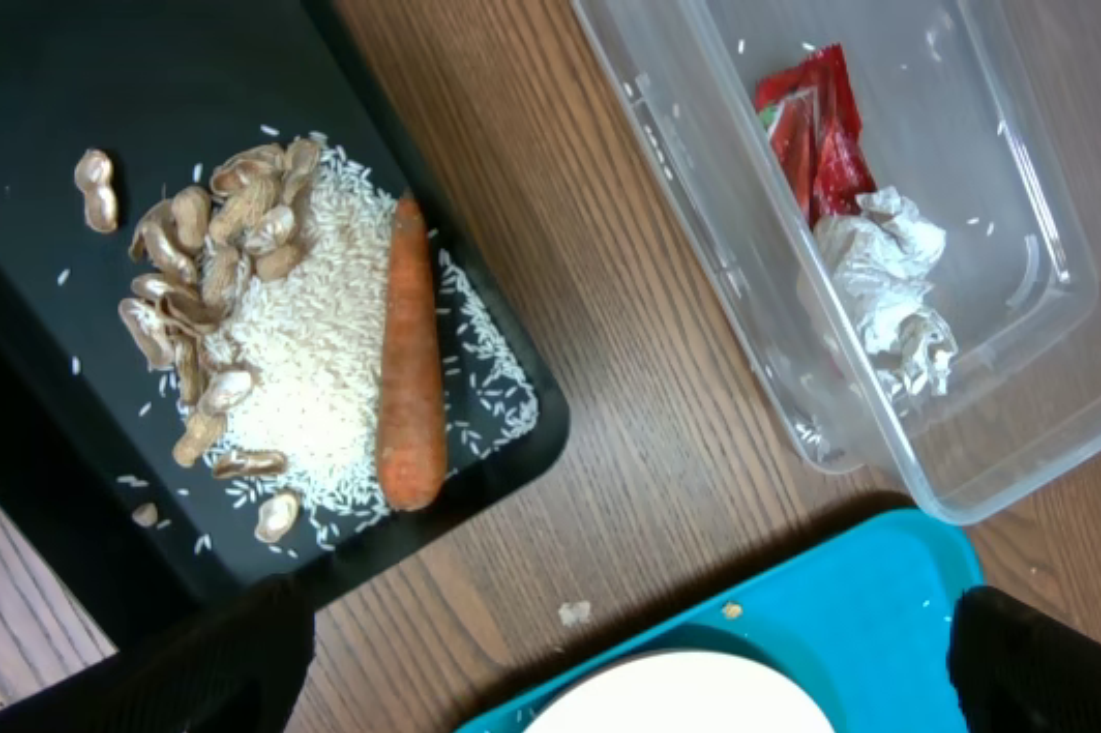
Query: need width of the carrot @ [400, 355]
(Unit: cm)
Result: 2.3 cm
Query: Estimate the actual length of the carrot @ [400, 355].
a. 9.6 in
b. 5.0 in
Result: b
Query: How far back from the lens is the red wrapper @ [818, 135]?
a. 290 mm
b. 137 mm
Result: a
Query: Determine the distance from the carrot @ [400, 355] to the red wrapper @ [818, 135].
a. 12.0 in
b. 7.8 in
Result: b
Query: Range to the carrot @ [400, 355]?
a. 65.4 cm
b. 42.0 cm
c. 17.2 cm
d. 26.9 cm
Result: d
